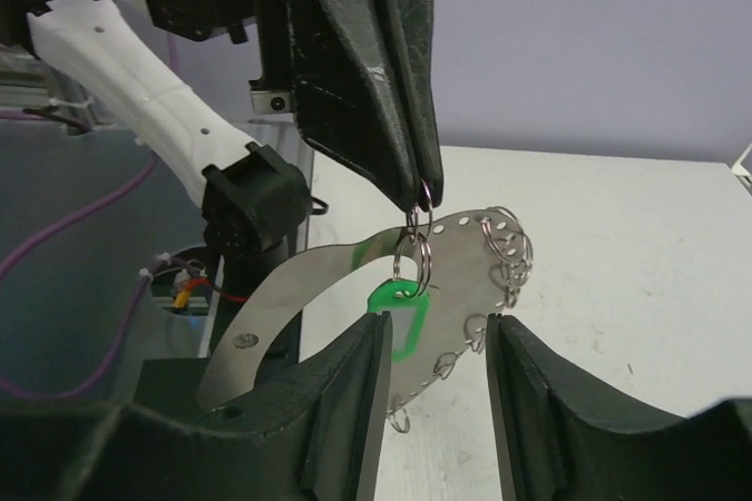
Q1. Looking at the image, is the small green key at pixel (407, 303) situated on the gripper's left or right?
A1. left

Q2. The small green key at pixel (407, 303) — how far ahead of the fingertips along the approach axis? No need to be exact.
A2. 0.02m

